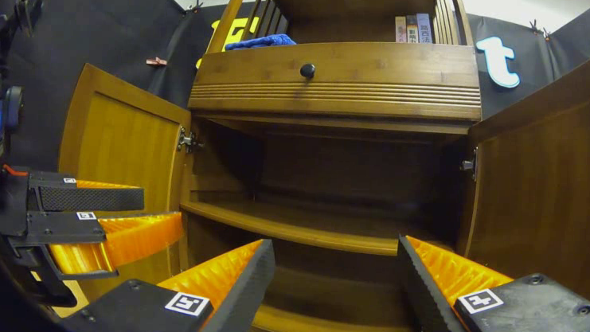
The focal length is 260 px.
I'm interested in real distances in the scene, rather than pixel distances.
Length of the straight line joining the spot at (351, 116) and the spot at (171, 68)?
114.5 centimetres.

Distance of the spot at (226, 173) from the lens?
67.1 centimetres.

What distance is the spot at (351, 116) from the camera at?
39.3 centimetres.

